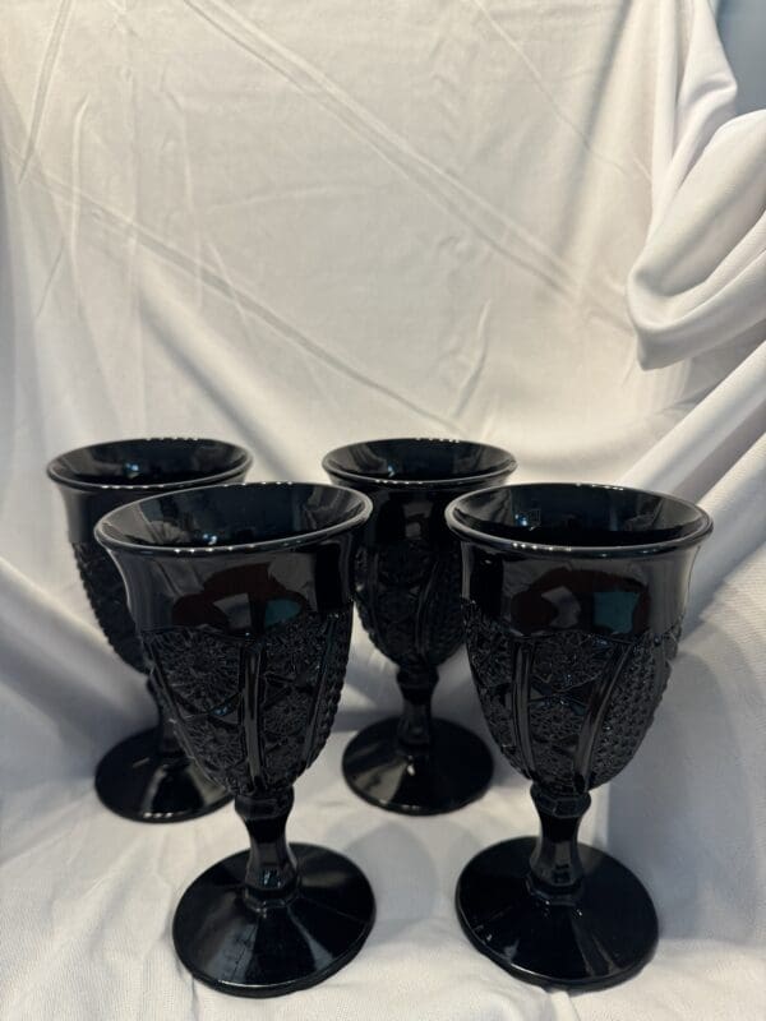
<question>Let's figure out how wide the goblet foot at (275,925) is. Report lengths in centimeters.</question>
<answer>6.9</answer>
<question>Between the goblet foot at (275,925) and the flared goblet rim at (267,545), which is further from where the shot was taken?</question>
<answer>goblet foot</answer>
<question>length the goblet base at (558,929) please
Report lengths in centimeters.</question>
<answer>7.0</answer>
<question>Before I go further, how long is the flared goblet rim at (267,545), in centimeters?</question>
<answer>8.3</answer>
